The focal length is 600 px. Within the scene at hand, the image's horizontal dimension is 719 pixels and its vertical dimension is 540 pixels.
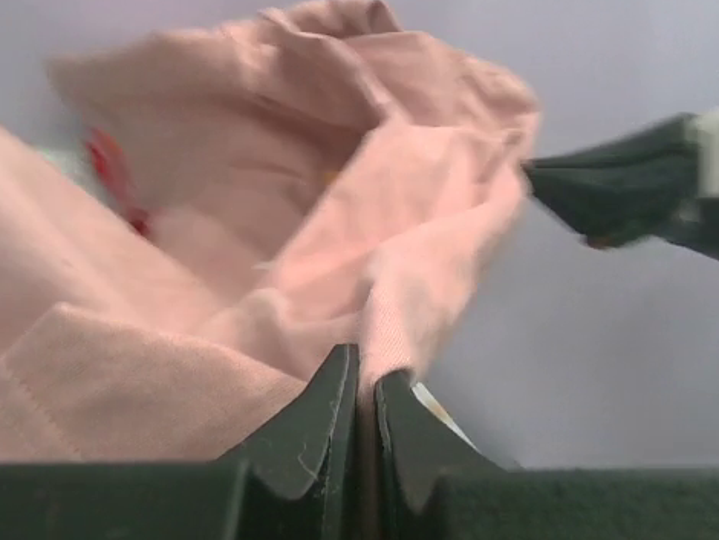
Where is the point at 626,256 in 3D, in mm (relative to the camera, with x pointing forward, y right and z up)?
(763, 343, 18)

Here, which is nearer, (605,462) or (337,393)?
(337,393)

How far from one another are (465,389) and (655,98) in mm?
475

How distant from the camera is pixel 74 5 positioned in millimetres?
743

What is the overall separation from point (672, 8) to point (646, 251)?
0.283 metres

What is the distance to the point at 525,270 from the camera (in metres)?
0.831

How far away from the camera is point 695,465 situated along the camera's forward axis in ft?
2.538

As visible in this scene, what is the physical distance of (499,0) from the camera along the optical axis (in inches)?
30.43

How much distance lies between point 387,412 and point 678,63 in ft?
2.431

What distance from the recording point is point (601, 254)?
0.777 m

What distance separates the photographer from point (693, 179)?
384 millimetres

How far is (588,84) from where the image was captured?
0.741 metres

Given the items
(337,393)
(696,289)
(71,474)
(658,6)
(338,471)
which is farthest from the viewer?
(696,289)

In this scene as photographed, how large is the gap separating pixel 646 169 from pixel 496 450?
0.615m

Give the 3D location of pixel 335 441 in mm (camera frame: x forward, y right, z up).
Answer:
(91, -4, -26)

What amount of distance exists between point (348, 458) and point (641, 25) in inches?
29.86

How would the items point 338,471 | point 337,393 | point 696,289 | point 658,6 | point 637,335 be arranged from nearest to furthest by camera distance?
point 338,471 < point 337,393 < point 658,6 < point 696,289 < point 637,335

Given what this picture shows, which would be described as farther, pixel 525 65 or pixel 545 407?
pixel 545 407

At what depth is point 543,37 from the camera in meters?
0.756

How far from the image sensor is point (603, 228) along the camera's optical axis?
1.418 ft

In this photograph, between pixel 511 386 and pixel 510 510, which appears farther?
pixel 511 386

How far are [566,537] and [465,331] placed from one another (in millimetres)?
877

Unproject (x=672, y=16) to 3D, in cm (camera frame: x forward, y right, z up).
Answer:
(67.9, 35.6, 28.8)
